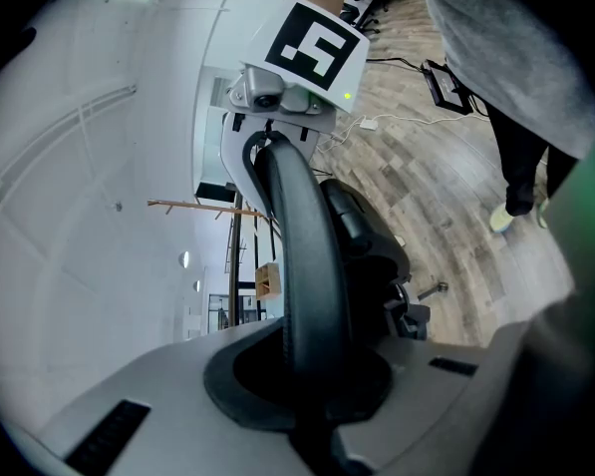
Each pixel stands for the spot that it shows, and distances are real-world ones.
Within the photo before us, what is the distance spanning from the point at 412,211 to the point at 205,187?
18.639 feet

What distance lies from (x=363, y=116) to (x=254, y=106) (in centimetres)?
193.4

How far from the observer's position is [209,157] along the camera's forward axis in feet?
14.459

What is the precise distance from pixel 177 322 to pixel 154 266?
248.6 cm

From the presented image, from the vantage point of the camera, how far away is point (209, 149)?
4.226m

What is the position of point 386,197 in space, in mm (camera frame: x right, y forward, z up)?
(731, 1125, 340)

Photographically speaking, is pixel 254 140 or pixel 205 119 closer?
pixel 254 140

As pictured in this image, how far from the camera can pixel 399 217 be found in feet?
3.315

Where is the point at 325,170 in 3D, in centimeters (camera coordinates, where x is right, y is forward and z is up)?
(39.1, 198.7, 94.7)

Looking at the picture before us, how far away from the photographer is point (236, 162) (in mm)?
128

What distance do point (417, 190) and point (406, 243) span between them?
39.2 cm

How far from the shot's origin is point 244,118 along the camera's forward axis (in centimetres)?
10.9

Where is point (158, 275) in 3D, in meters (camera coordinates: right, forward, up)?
(-4.261, 3.527, -1.147)

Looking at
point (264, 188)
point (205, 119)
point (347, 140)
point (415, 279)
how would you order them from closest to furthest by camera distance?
point (264, 188) → point (415, 279) → point (347, 140) → point (205, 119)

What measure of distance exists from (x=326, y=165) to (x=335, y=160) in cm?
20.2

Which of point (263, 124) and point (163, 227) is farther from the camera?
point (163, 227)

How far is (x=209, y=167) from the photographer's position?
463.6 centimetres

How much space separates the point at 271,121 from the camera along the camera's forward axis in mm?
119

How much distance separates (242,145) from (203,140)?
19.039ft

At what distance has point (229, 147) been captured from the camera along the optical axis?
0.118 metres

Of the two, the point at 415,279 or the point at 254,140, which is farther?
the point at 415,279

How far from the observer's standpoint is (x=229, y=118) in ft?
0.344

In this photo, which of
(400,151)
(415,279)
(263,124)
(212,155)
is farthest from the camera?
(212,155)
